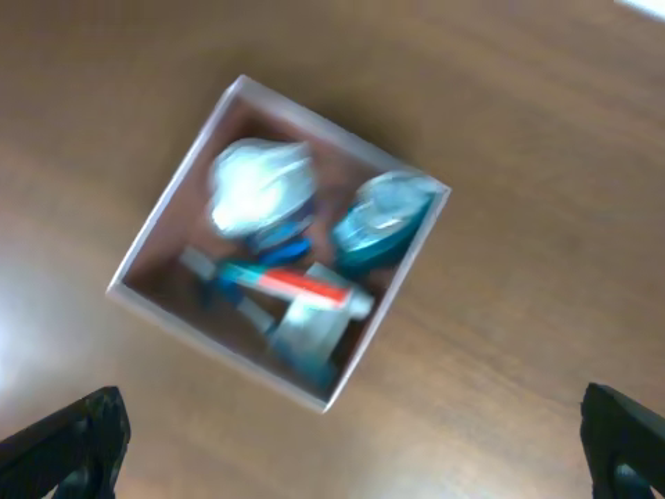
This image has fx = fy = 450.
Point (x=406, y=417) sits 41.5 cm from the camera.
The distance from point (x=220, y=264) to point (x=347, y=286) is 12.3 cm.
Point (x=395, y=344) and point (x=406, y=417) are 6.8 cm apart.
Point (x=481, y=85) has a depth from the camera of 45.5 cm.
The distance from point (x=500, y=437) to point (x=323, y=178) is 29.6 cm.
